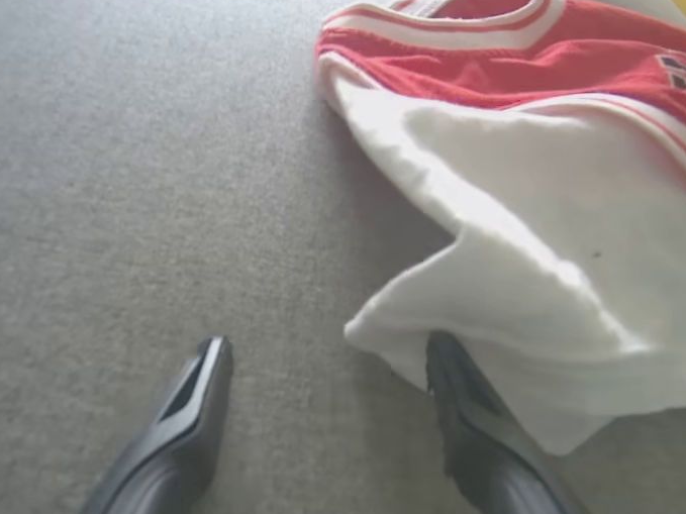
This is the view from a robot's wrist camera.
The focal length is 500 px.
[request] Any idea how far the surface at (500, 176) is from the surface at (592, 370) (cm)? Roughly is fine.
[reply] About 5 cm.
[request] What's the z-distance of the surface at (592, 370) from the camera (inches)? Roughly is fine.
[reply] Approximately 4 in.
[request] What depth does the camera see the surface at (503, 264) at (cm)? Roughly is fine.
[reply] The depth is 9 cm.
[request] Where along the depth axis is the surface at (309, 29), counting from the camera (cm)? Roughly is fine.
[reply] About 21 cm from the camera.
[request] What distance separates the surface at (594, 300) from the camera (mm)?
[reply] Looks like 98 mm.
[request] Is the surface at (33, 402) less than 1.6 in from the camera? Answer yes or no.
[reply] no
